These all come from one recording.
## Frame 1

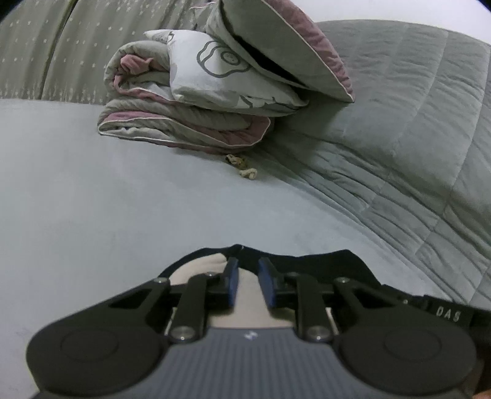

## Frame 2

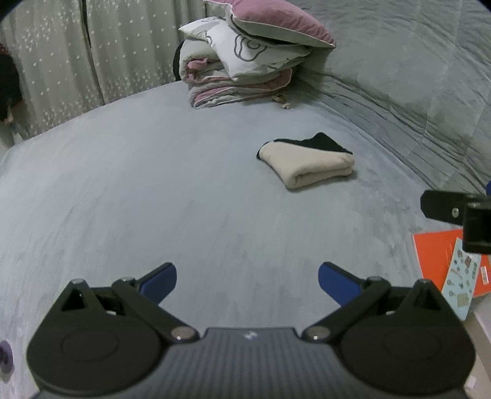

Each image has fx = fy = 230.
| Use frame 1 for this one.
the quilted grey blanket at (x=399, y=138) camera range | 37.2cm |
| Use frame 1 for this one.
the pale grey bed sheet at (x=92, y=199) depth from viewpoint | 20.8cm |
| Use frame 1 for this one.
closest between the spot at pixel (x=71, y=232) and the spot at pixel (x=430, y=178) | the spot at pixel (x=71, y=232) |
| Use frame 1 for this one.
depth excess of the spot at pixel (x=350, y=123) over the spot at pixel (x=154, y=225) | 25.2cm |
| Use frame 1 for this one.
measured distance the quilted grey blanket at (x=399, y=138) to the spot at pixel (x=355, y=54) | 37.2cm |
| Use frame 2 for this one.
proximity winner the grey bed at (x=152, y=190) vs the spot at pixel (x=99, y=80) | the grey bed at (x=152, y=190) |
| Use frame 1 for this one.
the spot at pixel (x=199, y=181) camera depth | 36.6cm |
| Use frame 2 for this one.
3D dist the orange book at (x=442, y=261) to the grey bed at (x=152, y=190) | 68.1cm |
